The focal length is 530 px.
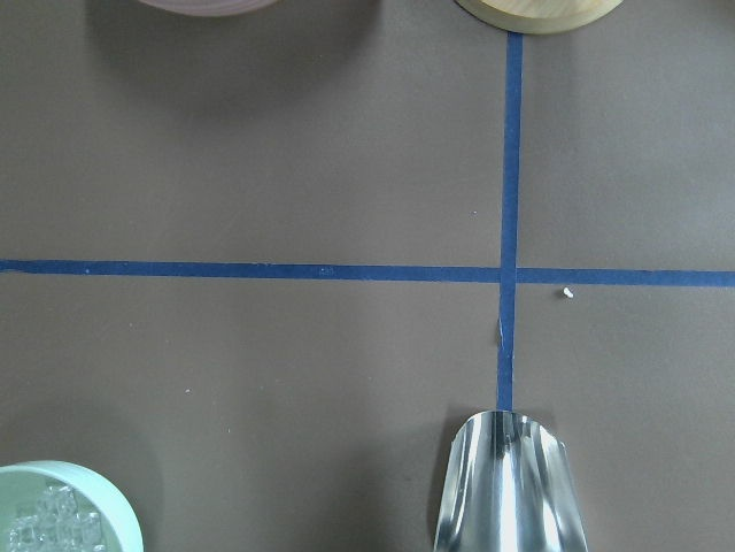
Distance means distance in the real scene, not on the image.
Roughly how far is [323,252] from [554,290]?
15.5cm

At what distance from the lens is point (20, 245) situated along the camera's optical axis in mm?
373

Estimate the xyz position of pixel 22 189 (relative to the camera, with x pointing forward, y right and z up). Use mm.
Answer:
(372, -244, 60)

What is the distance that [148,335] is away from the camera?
1.207ft

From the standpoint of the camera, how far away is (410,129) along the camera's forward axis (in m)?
0.354

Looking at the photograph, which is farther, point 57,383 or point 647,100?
point 57,383

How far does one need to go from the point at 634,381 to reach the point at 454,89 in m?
0.225

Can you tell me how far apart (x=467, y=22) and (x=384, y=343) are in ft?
0.720

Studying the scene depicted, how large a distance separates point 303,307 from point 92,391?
0.161 m

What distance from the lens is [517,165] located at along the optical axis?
349 millimetres

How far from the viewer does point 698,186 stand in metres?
0.342

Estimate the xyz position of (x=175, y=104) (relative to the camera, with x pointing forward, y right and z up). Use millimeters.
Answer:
(364, -133, 117)

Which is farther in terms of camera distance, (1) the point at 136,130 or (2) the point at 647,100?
(1) the point at 136,130

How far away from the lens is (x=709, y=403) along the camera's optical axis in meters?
0.344

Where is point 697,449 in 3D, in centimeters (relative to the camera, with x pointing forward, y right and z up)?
(34.4, 21.4, -11.4)

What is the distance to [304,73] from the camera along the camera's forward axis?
358mm

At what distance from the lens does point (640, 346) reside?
346mm

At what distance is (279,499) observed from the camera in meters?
0.363

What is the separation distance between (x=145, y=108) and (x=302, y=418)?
238mm
